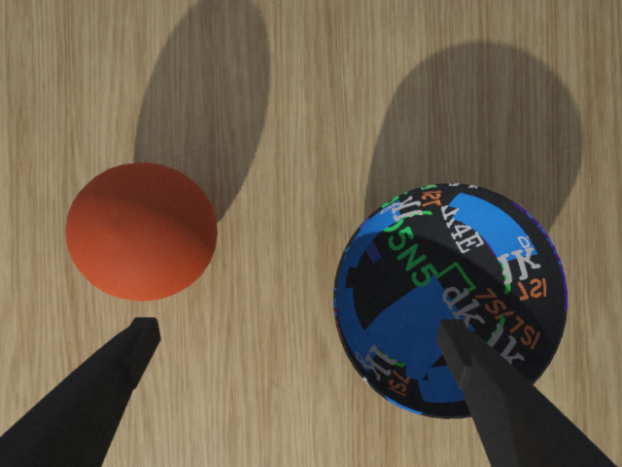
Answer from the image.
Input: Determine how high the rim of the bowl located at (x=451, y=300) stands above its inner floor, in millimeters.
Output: Roughly 37mm.
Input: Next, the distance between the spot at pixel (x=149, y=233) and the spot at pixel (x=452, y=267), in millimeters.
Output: Roughly 137mm.
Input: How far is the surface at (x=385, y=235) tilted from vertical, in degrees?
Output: Roughly 47°.
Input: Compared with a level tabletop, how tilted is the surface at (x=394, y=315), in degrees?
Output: Roughly 0°.
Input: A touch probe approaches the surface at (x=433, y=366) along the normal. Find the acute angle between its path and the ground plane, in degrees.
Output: Roughly 43°.
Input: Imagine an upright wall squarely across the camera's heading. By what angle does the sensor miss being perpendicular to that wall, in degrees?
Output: Roughly 1°.
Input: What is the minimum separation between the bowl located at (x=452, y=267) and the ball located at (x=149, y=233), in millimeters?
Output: Roughly 51mm.
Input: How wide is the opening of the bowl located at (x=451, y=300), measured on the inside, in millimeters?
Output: Roughly 90mm.
